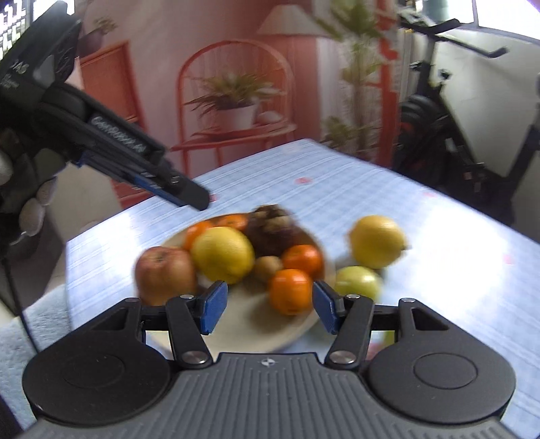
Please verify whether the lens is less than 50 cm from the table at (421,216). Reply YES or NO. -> YES.
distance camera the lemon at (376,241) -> 22.6 cm.
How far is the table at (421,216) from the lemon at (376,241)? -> 15.4 cm.
